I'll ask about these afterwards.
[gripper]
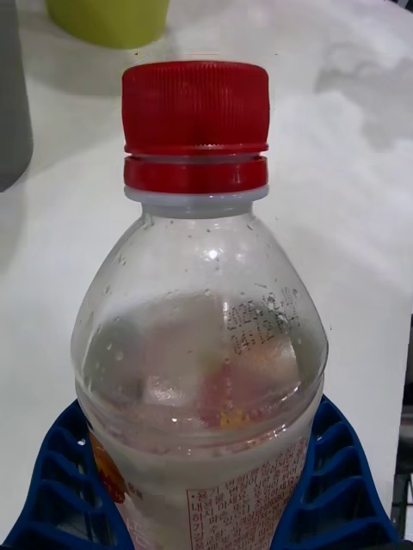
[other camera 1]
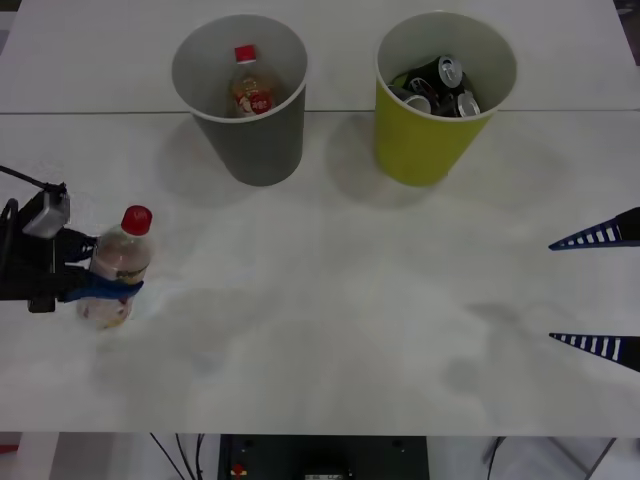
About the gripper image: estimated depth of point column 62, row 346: 26.8 cm
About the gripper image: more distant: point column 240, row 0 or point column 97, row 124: Point column 240, row 0
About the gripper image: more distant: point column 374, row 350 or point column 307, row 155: Point column 307, row 155
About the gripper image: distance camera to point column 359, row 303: 36.2 cm
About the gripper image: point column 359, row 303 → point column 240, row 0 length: 54.5 cm
